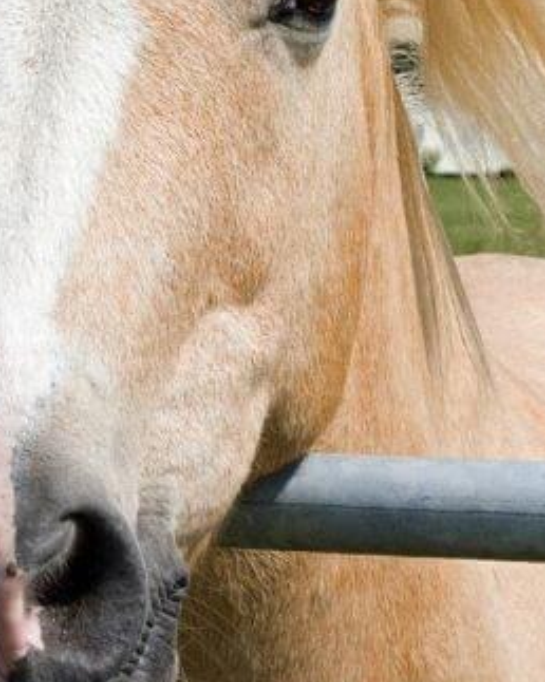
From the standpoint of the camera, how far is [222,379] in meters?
2.08

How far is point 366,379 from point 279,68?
458 millimetres

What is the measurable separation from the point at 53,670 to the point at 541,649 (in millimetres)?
1004

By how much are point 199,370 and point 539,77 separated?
0.91 m

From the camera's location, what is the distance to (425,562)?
2.42 m

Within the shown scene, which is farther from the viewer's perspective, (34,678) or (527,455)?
(527,455)

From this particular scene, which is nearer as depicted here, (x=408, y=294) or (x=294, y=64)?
(x=294, y=64)

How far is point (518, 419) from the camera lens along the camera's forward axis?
2.98 metres

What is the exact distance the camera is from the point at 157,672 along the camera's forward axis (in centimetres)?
189

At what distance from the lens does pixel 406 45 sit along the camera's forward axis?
288cm

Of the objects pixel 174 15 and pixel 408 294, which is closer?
pixel 174 15

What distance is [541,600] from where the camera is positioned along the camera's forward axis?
2611 millimetres

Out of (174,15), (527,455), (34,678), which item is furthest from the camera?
(527,455)

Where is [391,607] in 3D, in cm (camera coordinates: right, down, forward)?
(13, 30, 238)

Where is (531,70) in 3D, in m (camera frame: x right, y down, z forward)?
(0.34, -0.36, 2.74)

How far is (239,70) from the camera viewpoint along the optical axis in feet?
6.83

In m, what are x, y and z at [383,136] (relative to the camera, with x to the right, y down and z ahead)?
(0.13, -0.25, 2.52)

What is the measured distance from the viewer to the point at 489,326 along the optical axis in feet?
13.4

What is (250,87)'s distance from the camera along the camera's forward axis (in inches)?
82.5

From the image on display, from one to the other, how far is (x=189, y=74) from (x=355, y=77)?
387 millimetres

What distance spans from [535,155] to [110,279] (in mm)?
1072

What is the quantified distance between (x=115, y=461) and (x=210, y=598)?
1.62ft

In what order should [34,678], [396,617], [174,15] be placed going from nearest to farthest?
[34,678] < [174,15] < [396,617]
